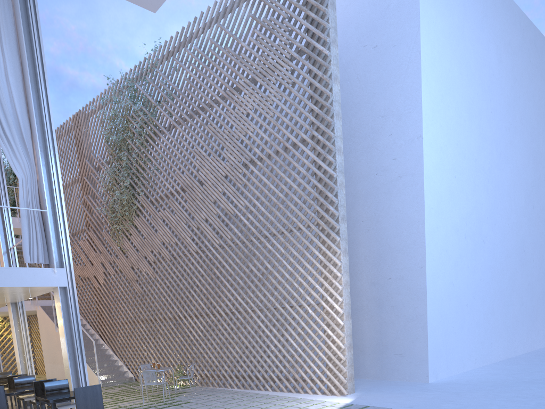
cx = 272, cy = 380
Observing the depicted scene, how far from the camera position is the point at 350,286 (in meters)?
5.24

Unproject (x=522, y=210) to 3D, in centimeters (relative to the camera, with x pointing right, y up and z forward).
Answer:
(356, 243, 624)

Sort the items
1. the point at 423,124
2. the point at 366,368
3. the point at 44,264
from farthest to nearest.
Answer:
1. the point at 366,368
2. the point at 423,124
3. the point at 44,264

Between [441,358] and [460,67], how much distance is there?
3.18 m

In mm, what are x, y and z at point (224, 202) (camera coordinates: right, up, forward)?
(-534, 1996, 4911)

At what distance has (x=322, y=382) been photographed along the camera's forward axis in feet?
14.9

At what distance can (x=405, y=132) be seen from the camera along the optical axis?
4.46m

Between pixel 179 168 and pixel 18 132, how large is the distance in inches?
76.7

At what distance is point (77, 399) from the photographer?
3118 mm

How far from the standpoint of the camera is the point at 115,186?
6.15 metres

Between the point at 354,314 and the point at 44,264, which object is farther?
the point at 354,314

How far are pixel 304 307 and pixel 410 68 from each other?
8.41 ft

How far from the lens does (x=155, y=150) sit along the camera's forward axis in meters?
5.65

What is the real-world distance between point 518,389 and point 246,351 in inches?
109

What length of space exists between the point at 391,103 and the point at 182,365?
387 centimetres

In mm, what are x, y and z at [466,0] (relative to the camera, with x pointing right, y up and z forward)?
(2124, 4156, 4794)

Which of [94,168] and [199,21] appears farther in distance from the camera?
[94,168]

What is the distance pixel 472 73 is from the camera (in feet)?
16.3

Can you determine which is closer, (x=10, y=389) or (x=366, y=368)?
(x=10, y=389)

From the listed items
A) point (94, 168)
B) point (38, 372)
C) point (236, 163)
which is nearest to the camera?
point (236, 163)

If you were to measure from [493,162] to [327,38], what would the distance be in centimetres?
286

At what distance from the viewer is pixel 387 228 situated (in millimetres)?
4774

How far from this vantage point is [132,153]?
5.96m
